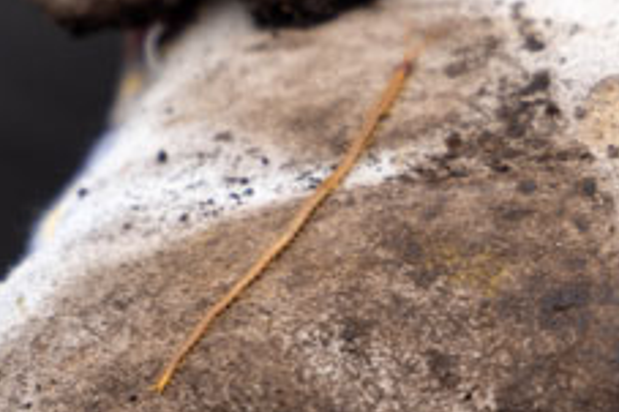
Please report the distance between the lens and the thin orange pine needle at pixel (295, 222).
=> Estimated at 14.3in.
